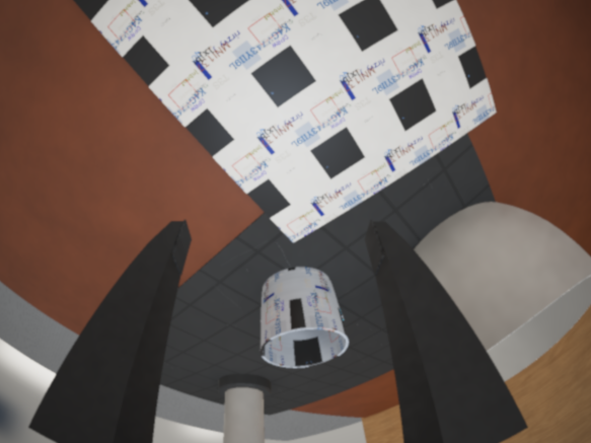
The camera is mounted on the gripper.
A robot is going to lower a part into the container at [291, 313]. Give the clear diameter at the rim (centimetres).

7.1

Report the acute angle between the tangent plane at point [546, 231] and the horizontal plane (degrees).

83

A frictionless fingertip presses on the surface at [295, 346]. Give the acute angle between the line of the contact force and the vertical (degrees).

88

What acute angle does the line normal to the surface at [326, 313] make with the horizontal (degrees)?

2

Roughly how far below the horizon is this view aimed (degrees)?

53

